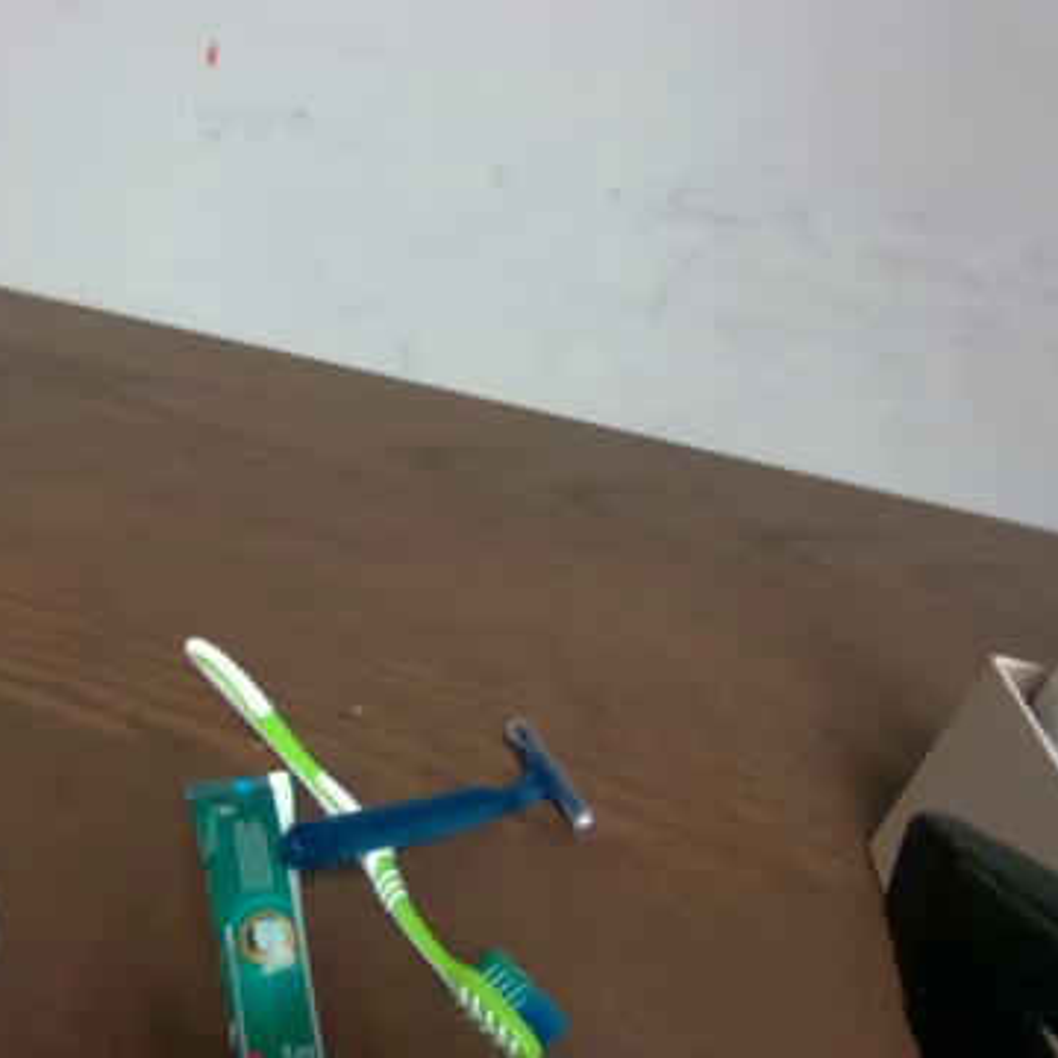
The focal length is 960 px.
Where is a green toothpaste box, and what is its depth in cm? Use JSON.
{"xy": [242, 806], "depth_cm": 29.3}
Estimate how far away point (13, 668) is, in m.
0.340
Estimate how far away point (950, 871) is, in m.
0.084
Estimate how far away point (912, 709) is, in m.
0.424
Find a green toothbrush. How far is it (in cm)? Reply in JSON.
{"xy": [477, 985], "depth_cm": 25.9}
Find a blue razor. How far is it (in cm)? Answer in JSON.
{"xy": [333, 839], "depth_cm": 28.5}
